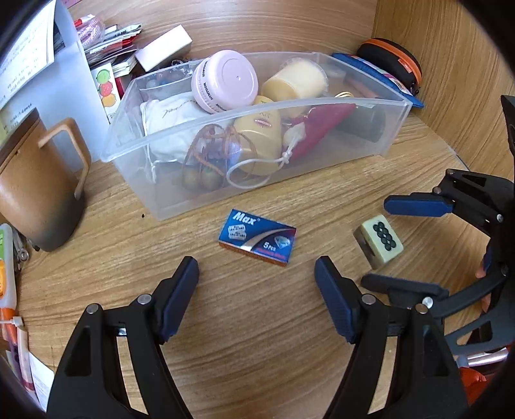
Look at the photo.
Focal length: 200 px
viewer distance to the small blue Max packet located at (254,236): 12.7cm
the small blue Max packet located at (254,236) long side: 4.7cm
